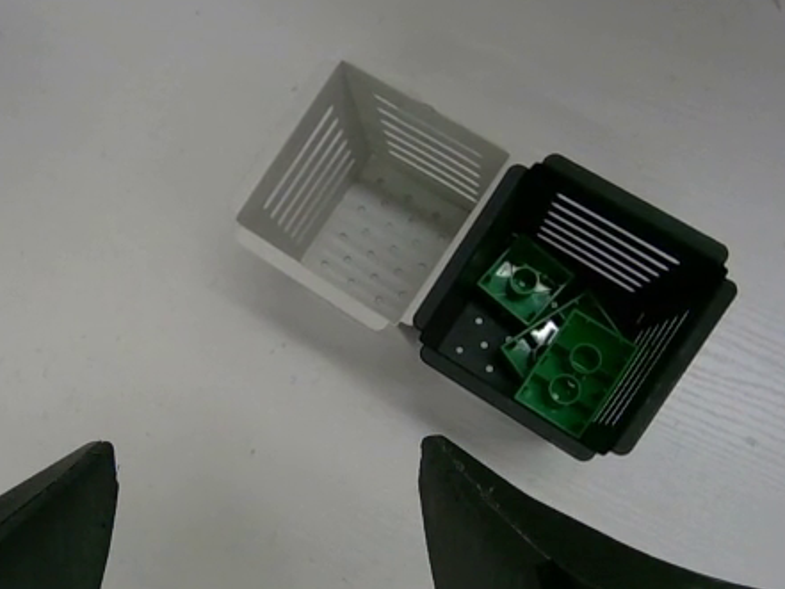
* **required jaw opening for the black container @ [654, 269]:** 3.3 inches
* **the black container @ [654, 269] depth value:** 10.5 inches
